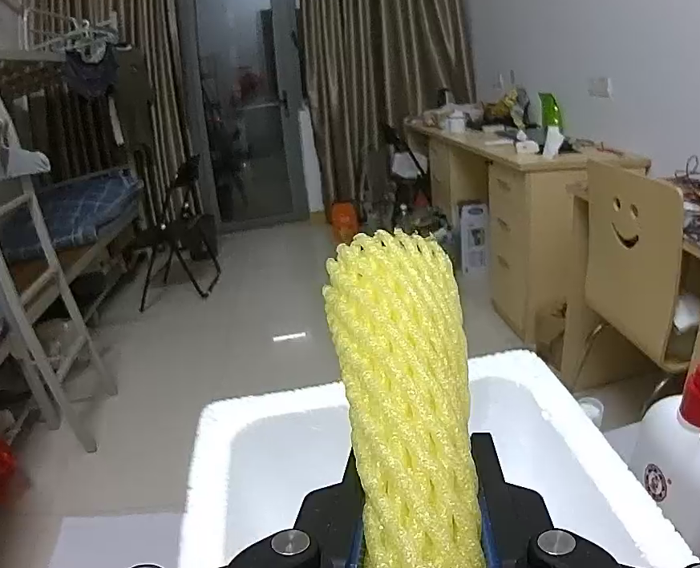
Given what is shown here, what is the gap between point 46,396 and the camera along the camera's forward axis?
1.67 meters

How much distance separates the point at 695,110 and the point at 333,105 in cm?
251.8

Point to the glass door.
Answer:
(236, 82)

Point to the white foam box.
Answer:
(265,460)

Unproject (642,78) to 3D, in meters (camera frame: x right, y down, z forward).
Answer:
(1.103, -0.834, 1.564)

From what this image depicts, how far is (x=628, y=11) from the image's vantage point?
5.035 ft

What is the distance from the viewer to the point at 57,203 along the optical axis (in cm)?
283.9

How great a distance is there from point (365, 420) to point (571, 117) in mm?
2498

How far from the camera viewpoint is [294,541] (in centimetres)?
7.5

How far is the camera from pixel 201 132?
351.5 centimetres

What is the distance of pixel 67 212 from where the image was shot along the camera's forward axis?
107.81 inches

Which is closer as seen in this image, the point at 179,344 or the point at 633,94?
the point at 633,94

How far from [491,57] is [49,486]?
3.38 m

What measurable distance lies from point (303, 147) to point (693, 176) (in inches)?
112.89

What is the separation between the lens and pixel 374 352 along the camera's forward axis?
0.11m

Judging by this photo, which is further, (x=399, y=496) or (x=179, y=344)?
(x=179, y=344)

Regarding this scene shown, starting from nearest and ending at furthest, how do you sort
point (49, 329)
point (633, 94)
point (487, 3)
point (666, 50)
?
point (666, 50), point (633, 94), point (49, 329), point (487, 3)

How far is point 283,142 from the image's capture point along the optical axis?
363.7 centimetres

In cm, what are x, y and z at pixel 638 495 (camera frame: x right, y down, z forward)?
(10.5, 7.8, 14.7)
